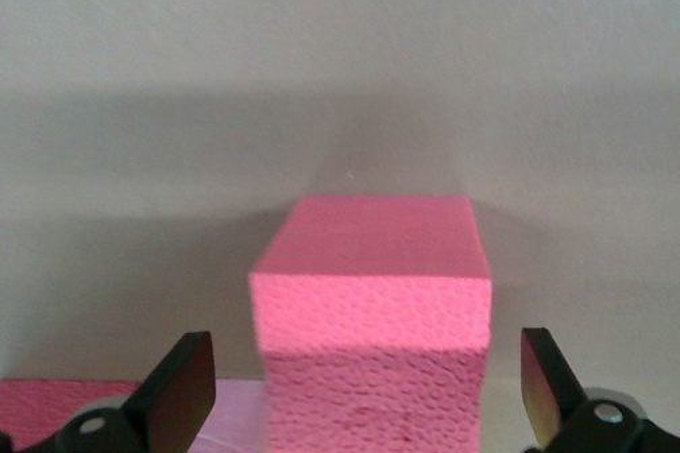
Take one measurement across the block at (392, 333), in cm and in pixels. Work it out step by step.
Physical size ≈ 5.7 cm
Opposite edges: (257, 333), (489, 333)
Apparent size = 489 − 257 = 232 px
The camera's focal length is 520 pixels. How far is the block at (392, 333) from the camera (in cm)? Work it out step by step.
Distance from the camera = focal length × physical size ÷ apparent size = 520 × 5.7 ÷ 232 = 12.8 cm
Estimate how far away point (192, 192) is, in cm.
19.0
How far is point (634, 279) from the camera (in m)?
0.19
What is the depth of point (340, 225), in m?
0.16
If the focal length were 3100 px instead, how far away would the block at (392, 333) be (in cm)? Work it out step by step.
Distance from the camera = focal length × physical size ÷ apparent size = 3100 × 5.7 ÷ 232 = 76.2 cm
